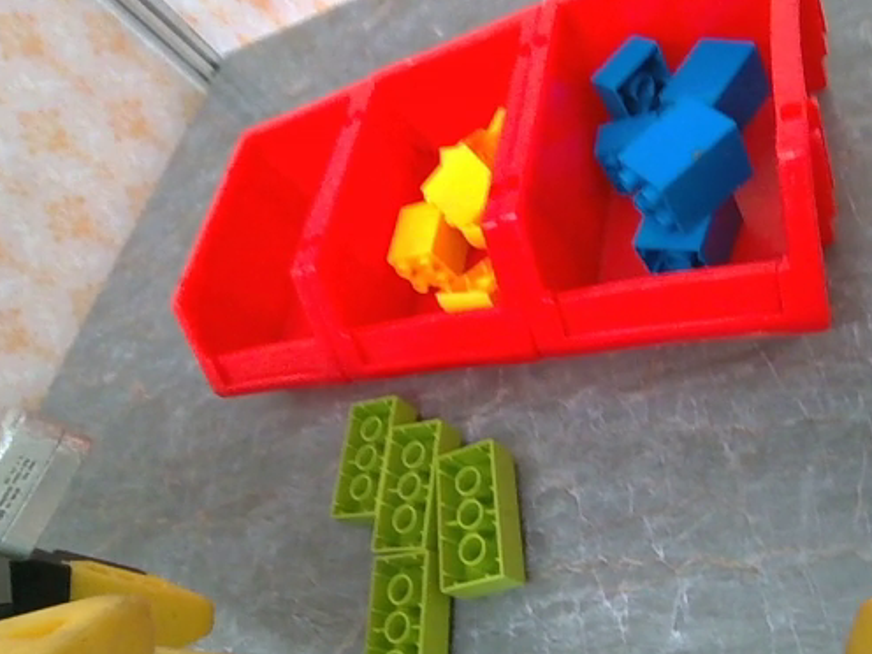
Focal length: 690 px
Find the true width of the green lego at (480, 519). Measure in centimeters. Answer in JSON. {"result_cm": 3.7}
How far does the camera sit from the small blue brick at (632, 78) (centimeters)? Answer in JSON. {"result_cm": 33.8}
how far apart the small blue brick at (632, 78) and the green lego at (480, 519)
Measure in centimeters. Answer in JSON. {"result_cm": 22.5}
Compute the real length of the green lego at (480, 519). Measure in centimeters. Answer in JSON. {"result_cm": 6.7}
